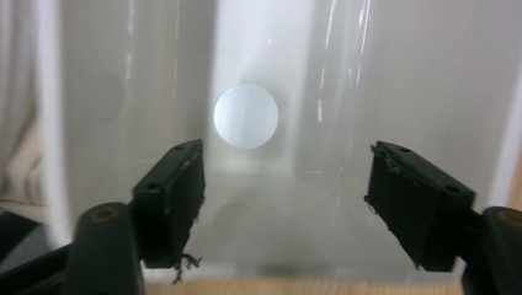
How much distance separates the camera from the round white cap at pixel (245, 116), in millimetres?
167 millimetres.
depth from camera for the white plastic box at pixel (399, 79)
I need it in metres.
0.215 metres.
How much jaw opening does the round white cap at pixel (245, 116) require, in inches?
1.6 inches.
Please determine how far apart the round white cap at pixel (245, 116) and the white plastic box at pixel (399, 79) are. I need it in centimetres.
13.6 centimetres.
